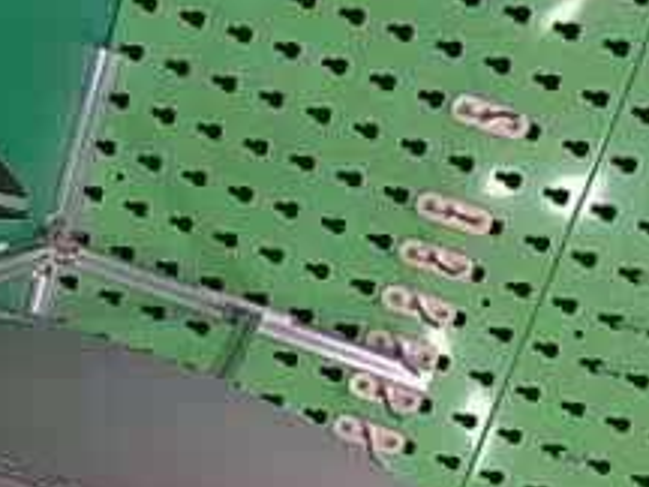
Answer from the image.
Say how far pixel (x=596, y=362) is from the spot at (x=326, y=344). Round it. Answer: 29 centimeters.
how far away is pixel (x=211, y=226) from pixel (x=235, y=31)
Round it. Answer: 20 centimeters.
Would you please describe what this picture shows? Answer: A green panel with rows of dark keyhole-shaped slots holds a column of pale pink pieces, with metal bars and a large grey surface in front of it.
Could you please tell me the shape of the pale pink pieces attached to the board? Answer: Elongated with rounded ends
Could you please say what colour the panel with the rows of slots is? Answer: Green
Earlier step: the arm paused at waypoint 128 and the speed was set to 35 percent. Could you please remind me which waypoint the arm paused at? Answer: The arm paused at waypoint 128.
